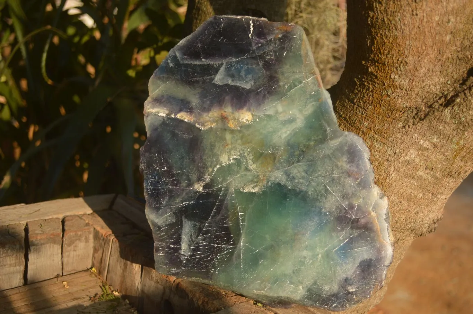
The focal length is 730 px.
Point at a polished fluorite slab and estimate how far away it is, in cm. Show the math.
Pixel: (259, 171)
Edge pixels: (188, 37), (330, 308)
Apparent size = √((330 - 188)² + (308 - 37)²) = 306 px
Physical size ≈ 24.0 cm
Depth = focal length × physical size / apparent size = 730 × 24.0 / 306 = 57.3 cm
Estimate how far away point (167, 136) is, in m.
0.58
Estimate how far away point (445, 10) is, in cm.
55.0
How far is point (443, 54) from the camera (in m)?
0.56
